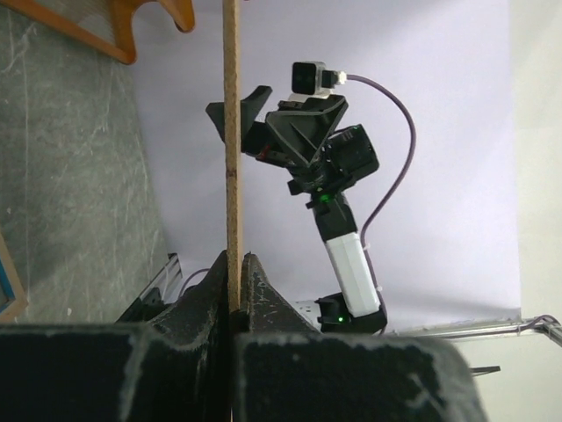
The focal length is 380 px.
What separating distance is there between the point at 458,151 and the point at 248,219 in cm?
53.8

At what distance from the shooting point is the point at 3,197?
1.312 feet

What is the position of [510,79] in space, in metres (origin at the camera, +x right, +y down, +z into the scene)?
(0.531, -0.304, 0.907)

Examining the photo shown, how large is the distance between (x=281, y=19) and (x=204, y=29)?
0.181m

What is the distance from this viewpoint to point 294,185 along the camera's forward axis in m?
0.572

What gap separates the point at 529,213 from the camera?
1.017 metres

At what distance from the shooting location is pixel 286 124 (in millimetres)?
414

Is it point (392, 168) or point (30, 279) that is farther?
point (392, 168)

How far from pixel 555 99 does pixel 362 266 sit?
731mm

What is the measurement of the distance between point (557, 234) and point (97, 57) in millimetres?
1175

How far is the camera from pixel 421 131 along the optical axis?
0.929m

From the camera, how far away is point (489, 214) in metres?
0.974

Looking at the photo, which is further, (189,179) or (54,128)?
(189,179)

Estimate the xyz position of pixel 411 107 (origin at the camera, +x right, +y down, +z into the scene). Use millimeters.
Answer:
(307, -245, 918)

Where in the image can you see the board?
(233, 132)

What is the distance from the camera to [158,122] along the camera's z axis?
2.997 feet

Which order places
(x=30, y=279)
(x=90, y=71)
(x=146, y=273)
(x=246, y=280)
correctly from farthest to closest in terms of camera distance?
(x=146, y=273) → (x=90, y=71) → (x=30, y=279) → (x=246, y=280)

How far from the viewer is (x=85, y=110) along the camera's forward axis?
61.1cm
